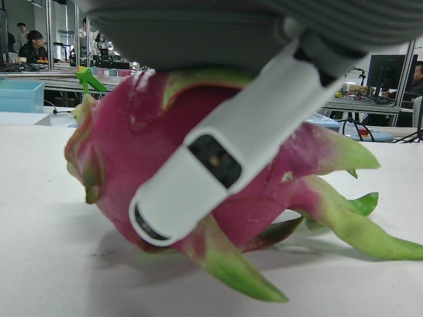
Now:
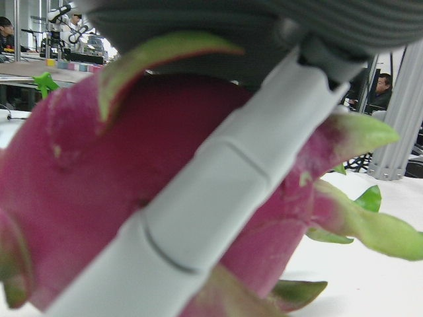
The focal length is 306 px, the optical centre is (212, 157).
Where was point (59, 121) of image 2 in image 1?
moved
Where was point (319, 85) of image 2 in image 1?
moved
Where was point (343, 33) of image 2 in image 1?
on the gripper
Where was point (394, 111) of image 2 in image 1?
out of view
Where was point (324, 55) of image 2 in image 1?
on the gripper
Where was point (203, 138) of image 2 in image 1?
out of view
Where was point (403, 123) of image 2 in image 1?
out of view
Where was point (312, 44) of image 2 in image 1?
on the gripper
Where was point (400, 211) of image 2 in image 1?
out of view
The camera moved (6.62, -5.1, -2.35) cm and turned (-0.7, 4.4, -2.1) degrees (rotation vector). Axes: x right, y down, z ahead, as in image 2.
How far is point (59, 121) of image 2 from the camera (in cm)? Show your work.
Match in image 1: it moved, so can't triangulate
Depth ~ 9.2 cm
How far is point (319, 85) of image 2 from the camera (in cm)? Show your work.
Match in image 1: it moved, so can't triangulate
Depth ~ 7.1 cm
